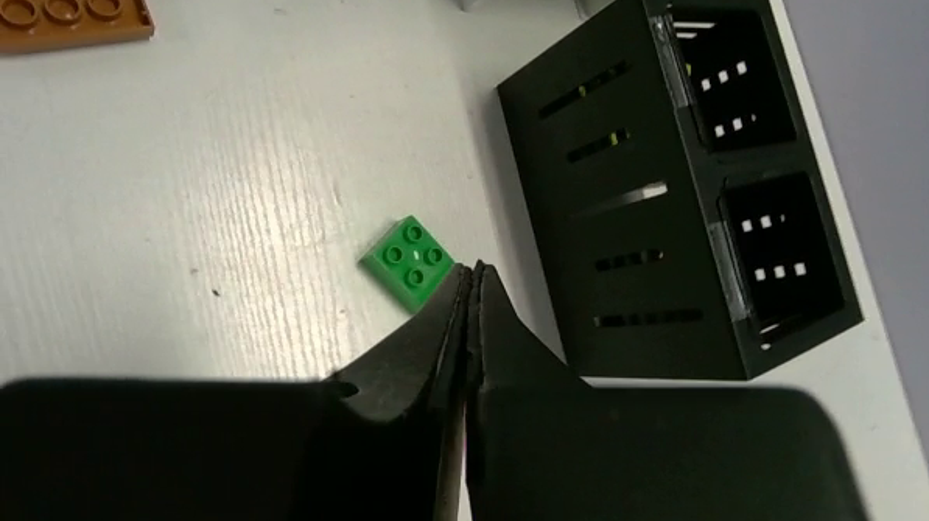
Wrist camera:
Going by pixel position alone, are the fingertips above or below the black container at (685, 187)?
below
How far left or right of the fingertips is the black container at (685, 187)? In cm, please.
9.2 to the right
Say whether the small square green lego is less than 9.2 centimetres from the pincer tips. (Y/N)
N
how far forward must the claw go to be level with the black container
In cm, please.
10.5
